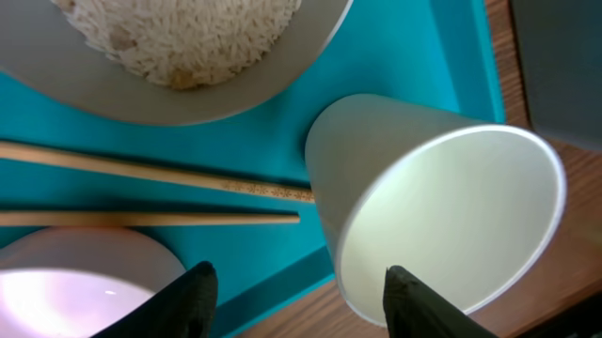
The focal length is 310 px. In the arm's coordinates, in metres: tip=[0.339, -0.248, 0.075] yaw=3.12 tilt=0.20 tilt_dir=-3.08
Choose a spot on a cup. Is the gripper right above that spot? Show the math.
Cup: pixel (439, 183)
Going straight down, the gripper lands at: (271, 172)
Offset right in the image ≈ 0.068 m
Offset up in the image ≈ 0.010 m (measured in the arm's xy plane; from this camera angle, the point appears below the landing spot)
Image right, in the arm's axes = (cos(yaw), sin(yaw)) = (cos(3.12), sin(3.12)) = (-1.000, 0.022)
Image up, in the arm's axes = (-sin(yaw), cos(yaw)) = (-0.022, -1.000)
Move = offset right · image right + offset up · image up = 0.068 · (-1.000, 0.022) + 0.010 · (-0.022, -1.000) = (-0.068, -0.009) m
Goal = tip + move = (0.339, -0.248) + (-0.068, -0.009) = (0.271, -0.257) m
Length of the move = √((-0.068)² + (-0.009)²) = 0.069 m
Lined up (within 0.02 m)? 0.069 ≥ 0.02, so no
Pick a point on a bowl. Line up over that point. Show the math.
Bowl: pixel (47, 56)
Going straight down, the gripper lands at: (271, 172)
Offset right in the image ≈ -0.070 m
Offset up in the image ≈ 0.062 m
Image right, in the arm's axes = (cos(yaw), sin(yaw)) = (cos(3.12), sin(3.12)) = (-1.000, 0.022)
Image up, in the arm's axes = (-sin(yaw), cos(yaw)) = (-0.022, -1.000)
Move = offset right · image right + offset up · image up = -0.070 · (-1.000, 0.022) + 0.062 · (-0.022, -1.000) = (0.069, -0.064) m
Goal = tip + move = (0.339, -0.248) + (0.069, -0.064) = (0.408, -0.312) m
Length of the move = √(0.069² + (-0.064)²) = 0.094 m
Lined up before the move (within 0.02 m)? 0.094 ≥ 0.02, so no
